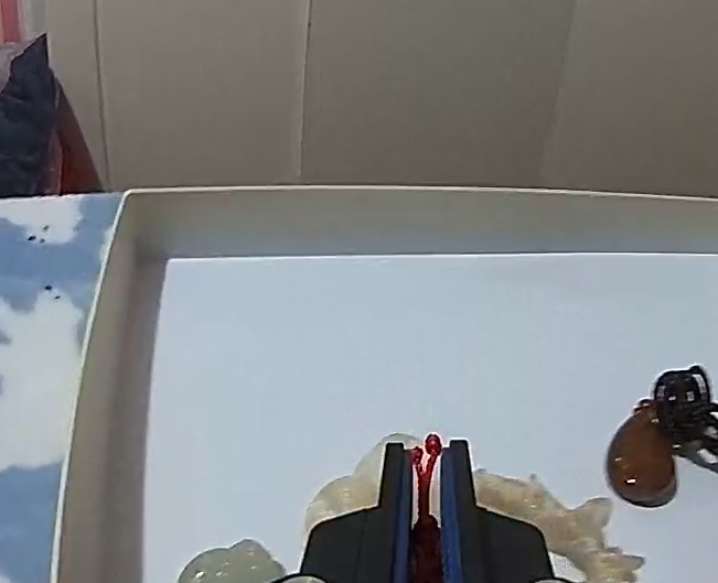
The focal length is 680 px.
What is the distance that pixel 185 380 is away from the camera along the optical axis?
0.761ft

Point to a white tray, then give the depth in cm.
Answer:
(117,257), 23.9 cm

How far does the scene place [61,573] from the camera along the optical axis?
0.450 ft

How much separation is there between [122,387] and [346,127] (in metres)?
0.869

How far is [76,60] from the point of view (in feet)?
3.031

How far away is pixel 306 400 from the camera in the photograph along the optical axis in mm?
231

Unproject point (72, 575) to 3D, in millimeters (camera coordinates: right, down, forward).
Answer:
(-70, 67, 143)

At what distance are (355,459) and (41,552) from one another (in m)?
0.103

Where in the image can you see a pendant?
[426,554]

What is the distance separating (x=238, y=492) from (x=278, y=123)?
2.917ft

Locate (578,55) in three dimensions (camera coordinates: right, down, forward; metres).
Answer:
(0.341, -0.376, 0.995)

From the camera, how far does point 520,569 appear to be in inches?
3.38

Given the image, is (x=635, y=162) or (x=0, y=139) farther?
(x=635, y=162)

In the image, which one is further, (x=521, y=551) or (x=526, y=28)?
(x=526, y=28)

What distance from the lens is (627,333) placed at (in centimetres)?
27.3

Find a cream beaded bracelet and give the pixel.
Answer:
[580, 521]

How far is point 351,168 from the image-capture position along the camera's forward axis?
1.082 meters

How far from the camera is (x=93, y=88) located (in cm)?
95.5

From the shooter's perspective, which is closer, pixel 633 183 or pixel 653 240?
pixel 653 240

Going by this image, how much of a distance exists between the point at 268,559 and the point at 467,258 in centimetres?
17.4
